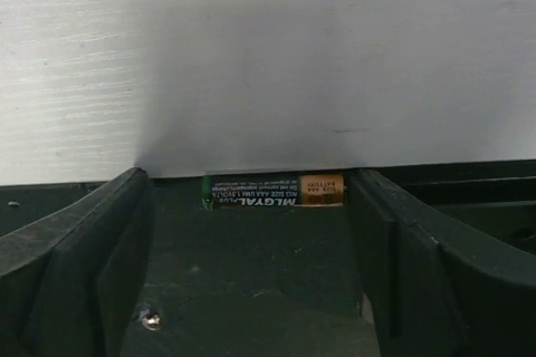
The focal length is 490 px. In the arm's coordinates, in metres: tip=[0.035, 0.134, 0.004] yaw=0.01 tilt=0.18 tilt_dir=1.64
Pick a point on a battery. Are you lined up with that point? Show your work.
Battery: at (275, 189)
Spot straight below the gripper: (250, 172)
Gap right in the picture ≈ 0.007 m
Gap up in the picture ≈ -0.002 m
Picture right, in the arm's axes = (cos(yaw), sin(yaw)) = (cos(0.01), sin(0.01)) = (1.000, 0.010)
Picture up, in the arm's axes = (-sin(yaw), cos(yaw)) = (-0.010, 1.000)
Move = gap right × picture right + gap up × picture up = 0.007 × (1.000, 0.010) + (-0.002) × (-0.010, 1.000) = (0.007, -0.002) m
New position = tip + move = (0.035, 0.134) + (0.007, -0.002) = (0.042, 0.132) m
Length of the move = √(0.007² + (-0.002)²) = 0.007 m
Lined up (within 0.02 m)? 0.007 < 0.02, so yes
